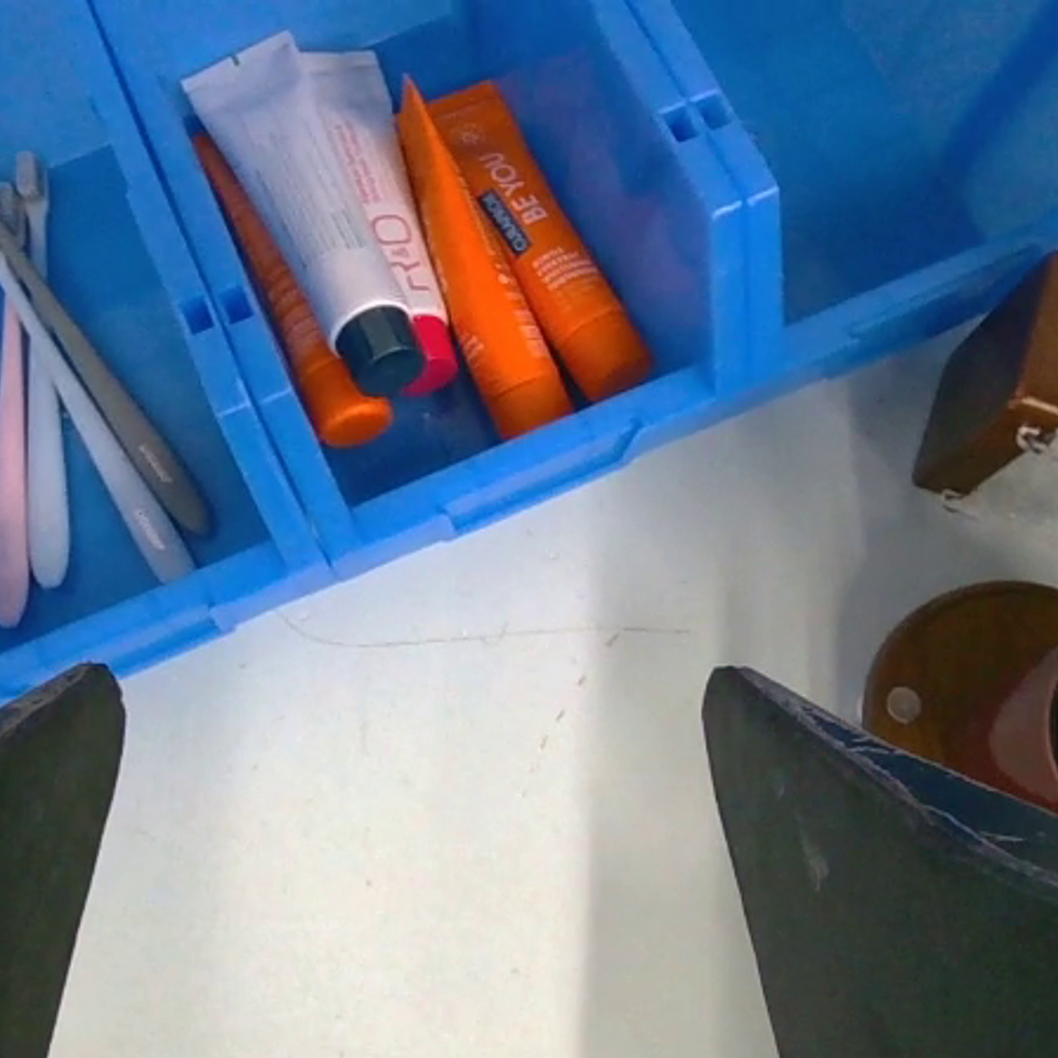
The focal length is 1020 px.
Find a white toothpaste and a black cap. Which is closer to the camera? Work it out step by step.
White toothpaste: at (256, 100), depth ≈ 40.4 cm
Black cap: at (381, 355), depth ≈ 34.3 cm
Depths: 34.3 < 40.4
Closer: black cap
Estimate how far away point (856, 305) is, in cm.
35.3
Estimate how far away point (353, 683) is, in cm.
38.1
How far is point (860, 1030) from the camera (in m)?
0.098
